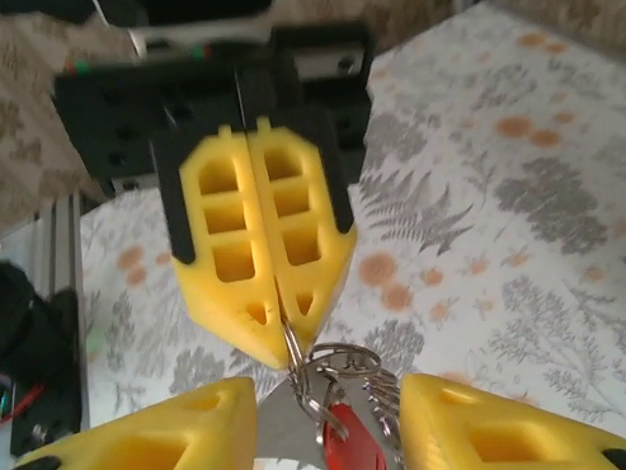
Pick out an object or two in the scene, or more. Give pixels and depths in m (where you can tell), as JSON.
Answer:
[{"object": "keyring", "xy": [338, 366]}, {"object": "keys", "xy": [357, 457], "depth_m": 0.140}]

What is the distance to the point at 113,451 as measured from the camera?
70 mm

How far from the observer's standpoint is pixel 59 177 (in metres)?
0.767

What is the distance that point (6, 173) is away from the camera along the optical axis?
73.2 cm

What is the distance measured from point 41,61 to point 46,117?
8.2 cm

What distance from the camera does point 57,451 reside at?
68 mm

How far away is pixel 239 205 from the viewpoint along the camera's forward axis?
134 millimetres

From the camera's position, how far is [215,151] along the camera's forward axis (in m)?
0.135

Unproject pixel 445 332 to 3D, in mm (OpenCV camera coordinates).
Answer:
(115, 84, 433)

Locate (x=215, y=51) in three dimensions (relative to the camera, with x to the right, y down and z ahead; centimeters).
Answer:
(-3.0, -5.6, 15.0)

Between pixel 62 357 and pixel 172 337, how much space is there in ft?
0.402

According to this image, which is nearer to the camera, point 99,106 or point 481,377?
point 99,106

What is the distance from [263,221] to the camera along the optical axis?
13.3 cm

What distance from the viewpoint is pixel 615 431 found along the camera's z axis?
1.130 feet

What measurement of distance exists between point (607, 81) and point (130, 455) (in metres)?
0.647

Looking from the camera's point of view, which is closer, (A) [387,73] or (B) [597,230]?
(B) [597,230]

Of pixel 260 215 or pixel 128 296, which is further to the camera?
pixel 128 296

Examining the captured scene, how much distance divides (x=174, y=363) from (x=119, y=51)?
1.459ft
